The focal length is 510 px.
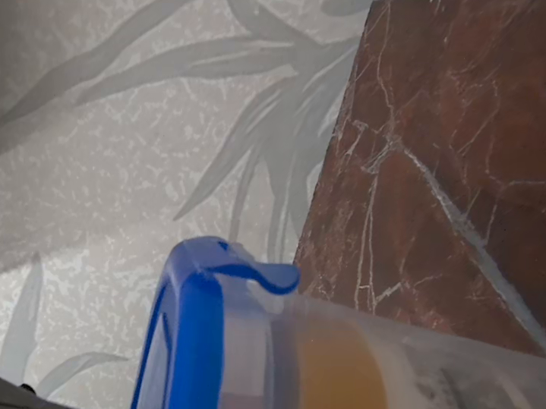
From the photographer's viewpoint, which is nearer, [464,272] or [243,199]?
[464,272]

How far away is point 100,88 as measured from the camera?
19.02 inches

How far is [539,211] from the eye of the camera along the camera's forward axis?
0.233 metres

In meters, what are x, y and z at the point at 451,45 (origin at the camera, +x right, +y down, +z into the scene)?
(0.096, -0.081, 0.330)

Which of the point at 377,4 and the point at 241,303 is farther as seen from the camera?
the point at 377,4

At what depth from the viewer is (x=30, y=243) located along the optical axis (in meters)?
0.494

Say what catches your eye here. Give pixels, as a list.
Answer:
- blue lid (168, 361)

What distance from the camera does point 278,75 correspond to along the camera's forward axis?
0.521 meters

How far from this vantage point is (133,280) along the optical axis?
0.527 meters

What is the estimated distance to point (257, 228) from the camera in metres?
0.546

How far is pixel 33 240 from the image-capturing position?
494 mm

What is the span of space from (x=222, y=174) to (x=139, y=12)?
162 mm

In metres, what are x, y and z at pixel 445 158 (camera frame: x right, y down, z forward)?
(0.088, -0.021, 0.306)

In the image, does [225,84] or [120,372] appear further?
[120,372]

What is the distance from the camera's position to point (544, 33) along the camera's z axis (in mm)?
261

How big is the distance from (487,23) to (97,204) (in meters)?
0.359

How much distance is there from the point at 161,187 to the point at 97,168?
0.219 feet

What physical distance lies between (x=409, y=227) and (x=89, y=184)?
319 millimetres
